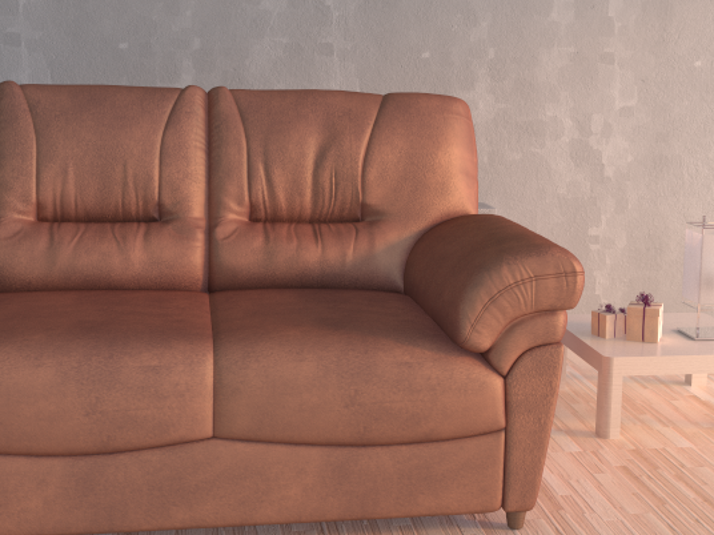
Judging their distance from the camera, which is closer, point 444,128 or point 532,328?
point 532,328

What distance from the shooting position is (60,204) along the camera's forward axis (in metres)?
3.10

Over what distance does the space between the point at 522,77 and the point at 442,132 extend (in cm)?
111

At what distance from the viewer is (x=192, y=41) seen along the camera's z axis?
408cm

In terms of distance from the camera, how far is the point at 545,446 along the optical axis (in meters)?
2.66

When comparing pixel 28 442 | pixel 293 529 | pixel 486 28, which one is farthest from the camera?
pixel 486 28

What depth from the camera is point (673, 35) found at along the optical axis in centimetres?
432

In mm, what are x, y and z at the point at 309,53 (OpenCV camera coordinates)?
(-166, -754, 4148)

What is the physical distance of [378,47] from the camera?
13.7ft

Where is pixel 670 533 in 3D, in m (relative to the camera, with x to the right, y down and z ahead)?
(0.72, 0.61, 2.70)

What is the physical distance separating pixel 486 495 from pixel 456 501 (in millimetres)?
70

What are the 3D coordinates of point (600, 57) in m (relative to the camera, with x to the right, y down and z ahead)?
(0.90, -0.78, 4.30)

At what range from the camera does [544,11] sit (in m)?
4.24

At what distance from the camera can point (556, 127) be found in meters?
4.32

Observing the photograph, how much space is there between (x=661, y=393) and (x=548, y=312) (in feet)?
4.47

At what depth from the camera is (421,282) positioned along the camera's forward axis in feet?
9.76

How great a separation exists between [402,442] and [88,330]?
2.36 feet

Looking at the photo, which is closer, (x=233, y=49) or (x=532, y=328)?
(x=532, y=328)

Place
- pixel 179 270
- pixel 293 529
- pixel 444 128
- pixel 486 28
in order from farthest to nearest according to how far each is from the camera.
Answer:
pixel 486 28 > pixel 444 128 > pixel 179 270 > pixel 293 529

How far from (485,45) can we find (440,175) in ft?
3.80

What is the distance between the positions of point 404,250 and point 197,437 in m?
0.90

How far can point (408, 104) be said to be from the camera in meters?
3.29

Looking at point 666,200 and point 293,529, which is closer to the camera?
point 293,529
